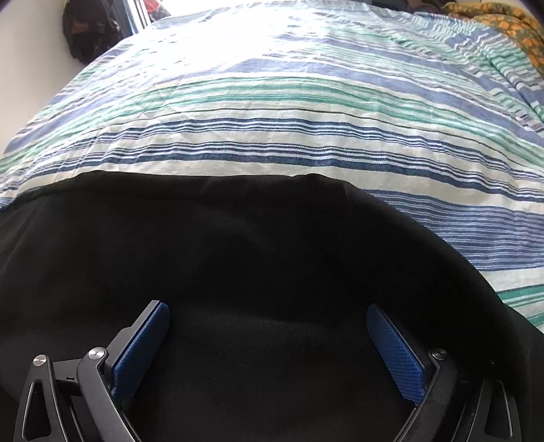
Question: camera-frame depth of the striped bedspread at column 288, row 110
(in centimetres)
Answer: 17.9 cm.

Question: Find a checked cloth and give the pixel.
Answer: Not in the image.

